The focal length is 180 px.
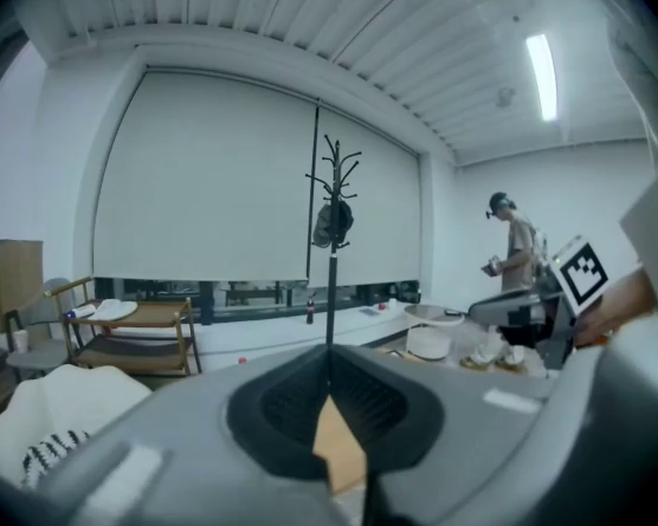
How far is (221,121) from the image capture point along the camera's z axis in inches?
40.63

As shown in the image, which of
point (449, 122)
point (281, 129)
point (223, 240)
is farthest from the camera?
point (449, 122)

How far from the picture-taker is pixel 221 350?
1.029 meters

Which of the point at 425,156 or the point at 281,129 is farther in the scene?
the point at 425,156

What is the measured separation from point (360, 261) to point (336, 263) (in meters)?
0.802

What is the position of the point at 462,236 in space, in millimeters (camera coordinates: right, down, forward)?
(2316, -430, 2688)

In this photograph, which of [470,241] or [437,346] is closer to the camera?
[437,346]

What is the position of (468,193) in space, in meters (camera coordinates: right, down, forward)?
(2.427, -1.185, 2.531)

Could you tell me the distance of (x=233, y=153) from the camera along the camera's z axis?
1.125 meters

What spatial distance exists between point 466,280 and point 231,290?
11.295 feet

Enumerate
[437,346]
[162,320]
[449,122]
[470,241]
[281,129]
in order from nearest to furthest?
[162,320] → [281,129] → [437,346] → [449,122] → [470,241]

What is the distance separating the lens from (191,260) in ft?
3.484

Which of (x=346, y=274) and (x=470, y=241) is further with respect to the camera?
(x=470, y=241)

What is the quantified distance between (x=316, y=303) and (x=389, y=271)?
952 mm

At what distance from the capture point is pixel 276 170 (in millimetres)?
1313

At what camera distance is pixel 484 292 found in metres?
2.431

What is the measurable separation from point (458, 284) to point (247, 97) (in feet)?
12.657

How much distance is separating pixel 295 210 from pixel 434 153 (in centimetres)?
237.4

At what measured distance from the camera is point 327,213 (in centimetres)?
108.8

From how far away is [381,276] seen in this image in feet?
6.612

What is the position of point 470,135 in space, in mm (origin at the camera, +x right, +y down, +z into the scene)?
(2127, -1869, 1878)

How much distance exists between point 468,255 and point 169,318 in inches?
145.40

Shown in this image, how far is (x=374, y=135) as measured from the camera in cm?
183.3
